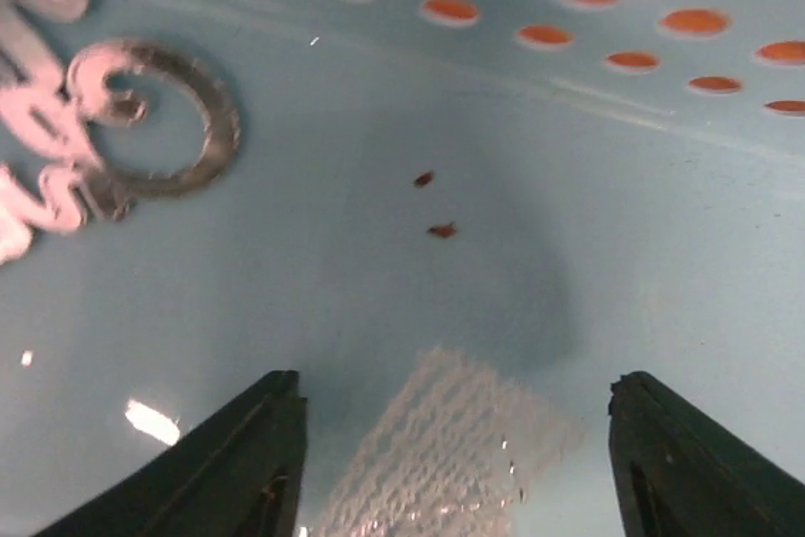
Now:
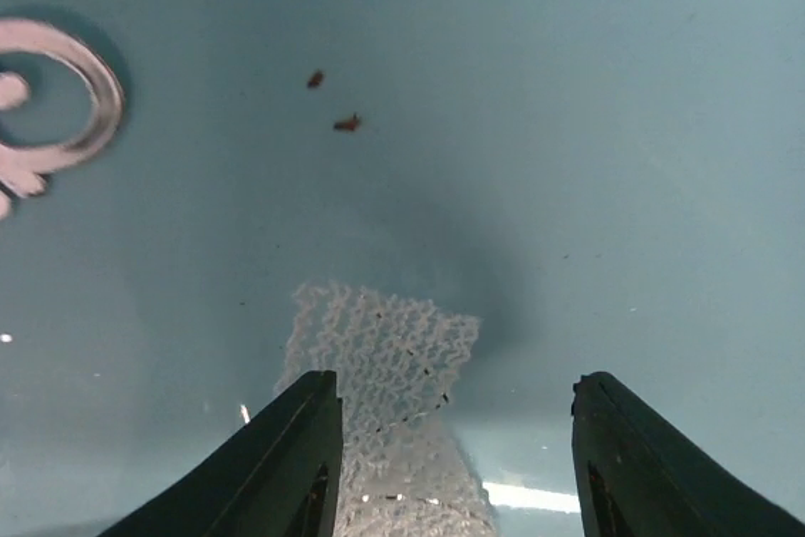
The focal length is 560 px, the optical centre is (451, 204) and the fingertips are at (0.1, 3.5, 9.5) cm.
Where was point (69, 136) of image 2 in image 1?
[168, 169]
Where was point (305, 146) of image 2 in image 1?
[395, 241]
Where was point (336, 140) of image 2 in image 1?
[428, 243]
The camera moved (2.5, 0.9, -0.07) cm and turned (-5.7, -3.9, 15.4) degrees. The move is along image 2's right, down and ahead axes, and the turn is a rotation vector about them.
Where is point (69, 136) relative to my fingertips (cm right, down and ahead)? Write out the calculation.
Same point in image 1: (168, 169)
Lens distortion: small
With the camera's turn undone = (168, 169) rotated by (5.7, 3.9, -15.4) degrees = (206, 185)
Disparity in x = 206 − 69 = 137 px
Pixels from centre = 206 − 451 = -245 px
Depth = (focal length × move right − pixels from centre × move ahead) / disparity = (560 × 2.5 − (-245) × (-0.07)) / 137 = (1400 − 17.15) / 137 = 1382.85 / 137 = 10.1 cm
Right of the camera = (x − centre x) × depth / focal length = (69 − 451) × 10.1 / 560 = -6.9 cm
Down from the camera = (y − centre y) × depth / focal length = (136 − 204) × 10.1 / 560 = -1.2 cm
Offset = (right, down, depth) − fingertips = (-6.9, -1.2, 10.1) − (0.1, 3.5, 9.5) = (-7.0, -4.7, 0.6) cm
Would closing now pinch that exact spot? no
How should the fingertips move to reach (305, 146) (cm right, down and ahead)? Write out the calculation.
Same point in image 1: (395, 241)
Lens distortion: small
With the camera's turn undone = (395, 241) rotated by (5.7, 3.9, -15.4) degrees = (437, 194)
Disparity in x = 437 − 305 = 132 px
Pixels from centre = 437 − 451 = -14 px
Depth = (focal length × move right − pixels from centre × move ahead) / disparity = (560 × 2.5 − (-14) × (-0.07)) / 132 = (1400 − 0.98) / 132 = 1399.02 / 132 = 10.6 cm
Right of the camera = (x − centre x) × depth / focal length = (305 − 451) × 10.6 / 560 = -2.8 cm
Down from the camera = (y − centre y) × depth / focal length = (146 − 204) × 10.6 / 560 = -1.1 cm
Offset = (right, down, depth) − fingertips = (-2.8, -1.1, 10.6) − (0.1, 3.5, 9.5) = (-2.9, -4.6, 1.1) cm
Would closing now pinch that exact spot? no
